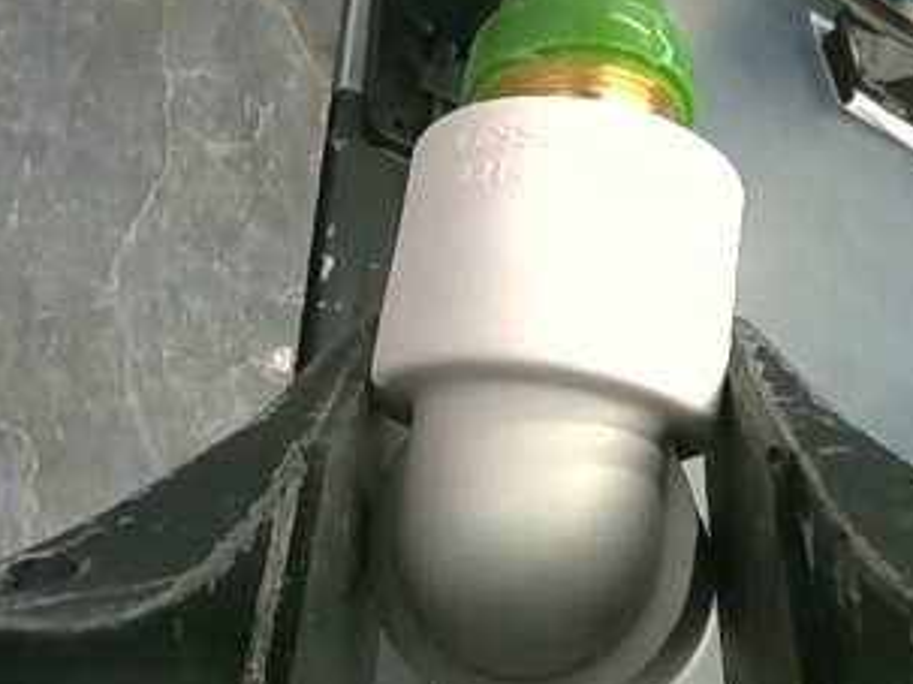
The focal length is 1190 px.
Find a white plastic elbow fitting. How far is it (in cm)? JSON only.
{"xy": [552, 354], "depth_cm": 10.8}
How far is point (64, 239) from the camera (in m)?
0.412
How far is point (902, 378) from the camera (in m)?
0.720
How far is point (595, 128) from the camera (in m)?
0.118
